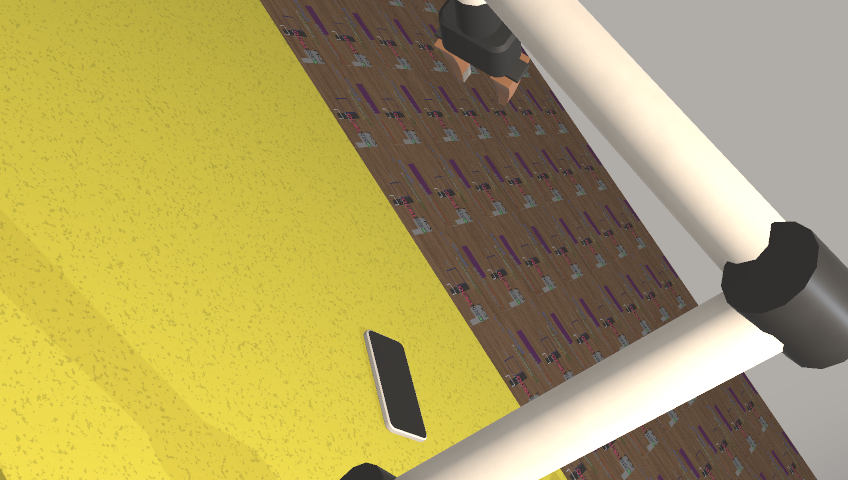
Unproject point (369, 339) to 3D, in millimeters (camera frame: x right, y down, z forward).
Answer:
(-65, 119, 1333)

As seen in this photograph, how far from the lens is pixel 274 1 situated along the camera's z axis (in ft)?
12.316

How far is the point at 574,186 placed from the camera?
201.70 inches

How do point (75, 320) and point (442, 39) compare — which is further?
point (442, 39)

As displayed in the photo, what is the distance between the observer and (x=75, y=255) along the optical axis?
3.395ft

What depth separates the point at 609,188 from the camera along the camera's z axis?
5543mm

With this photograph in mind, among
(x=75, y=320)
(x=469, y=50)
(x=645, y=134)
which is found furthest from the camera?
(x=469, y=50)

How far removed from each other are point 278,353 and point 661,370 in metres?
0.492

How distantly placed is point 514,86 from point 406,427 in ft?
1.340

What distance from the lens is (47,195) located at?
3.454ft

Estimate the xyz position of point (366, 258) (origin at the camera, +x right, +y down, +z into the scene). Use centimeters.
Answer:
(-7.6, 2.4, 145.9)

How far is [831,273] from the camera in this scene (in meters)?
0.766

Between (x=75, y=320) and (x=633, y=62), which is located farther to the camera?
(x=75, y=320)

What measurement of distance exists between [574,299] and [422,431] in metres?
3.052

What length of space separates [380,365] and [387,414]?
7.0cm

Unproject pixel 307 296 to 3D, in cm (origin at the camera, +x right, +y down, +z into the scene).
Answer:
(-13.6, 6.6, 129.8)

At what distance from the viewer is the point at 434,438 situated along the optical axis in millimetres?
1333

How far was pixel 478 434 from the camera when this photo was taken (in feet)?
3.048

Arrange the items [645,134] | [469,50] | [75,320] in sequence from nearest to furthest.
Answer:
[645,134]
[75,320]
[469,50]

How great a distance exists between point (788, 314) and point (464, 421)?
0.701 metres

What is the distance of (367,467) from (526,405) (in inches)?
6.70

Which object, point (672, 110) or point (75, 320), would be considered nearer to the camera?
point (672, 110)

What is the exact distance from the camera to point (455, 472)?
3.033 ft
